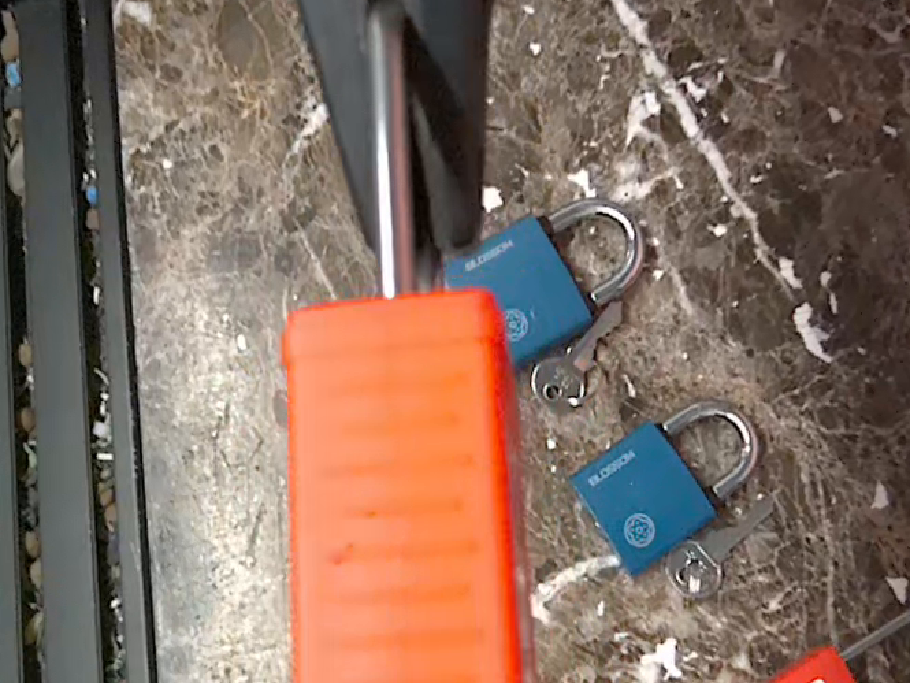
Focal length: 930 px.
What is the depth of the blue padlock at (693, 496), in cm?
30.6
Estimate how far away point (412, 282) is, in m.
0.100
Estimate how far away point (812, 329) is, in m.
0.326
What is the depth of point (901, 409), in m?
0.317
